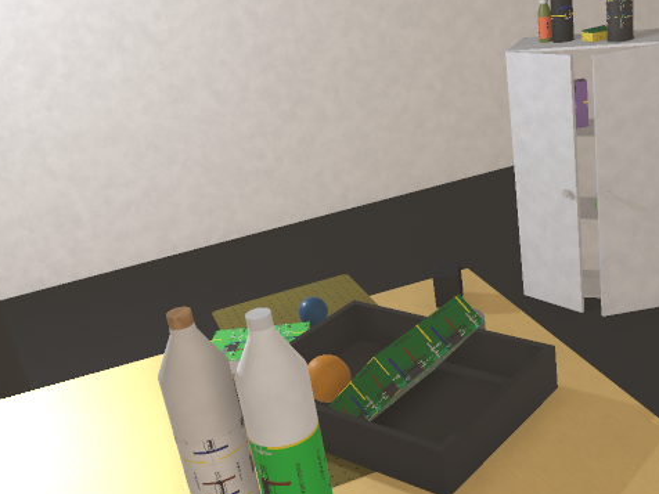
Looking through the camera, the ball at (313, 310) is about 162 centimeters away.
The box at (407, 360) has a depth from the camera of 122 centimeters.
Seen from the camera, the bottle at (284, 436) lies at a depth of 103 centimeters.
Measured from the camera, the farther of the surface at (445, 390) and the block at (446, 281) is the block at (446, 281).
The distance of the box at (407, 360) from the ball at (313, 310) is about 43 centimeters.
